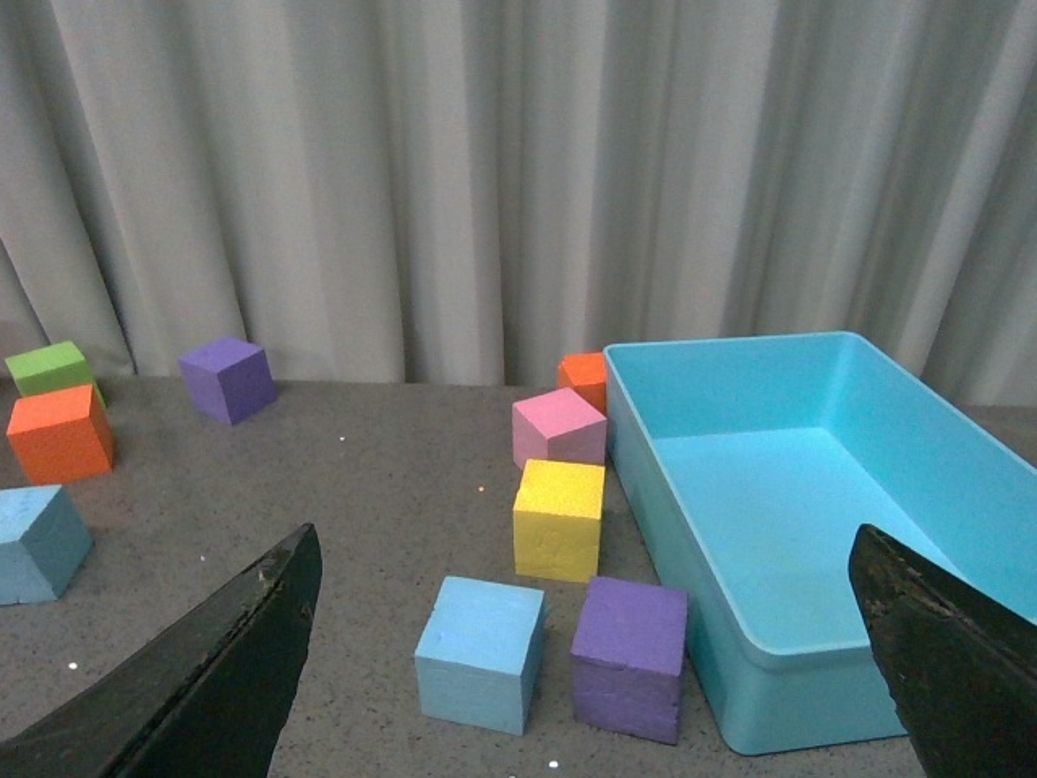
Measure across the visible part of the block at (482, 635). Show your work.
Physical size ~ 8.0 cm
Edges: (464, 724), (494, 582)
Apparent size = sqrt((494 - 464)**2 + (724 - 582)**2) = 145 px
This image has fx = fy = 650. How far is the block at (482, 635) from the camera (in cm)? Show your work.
Depth = focal length * physical size / apparent size = 650 * 8.0 / 145 = 35.9 cm
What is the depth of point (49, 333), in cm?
69.4
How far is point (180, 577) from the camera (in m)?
0.473
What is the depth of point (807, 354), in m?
0.595
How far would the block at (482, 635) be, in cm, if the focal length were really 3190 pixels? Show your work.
Depth = focal length * physical size / apparent size = 3190 * 8.0 / 145 = 176.0 cm
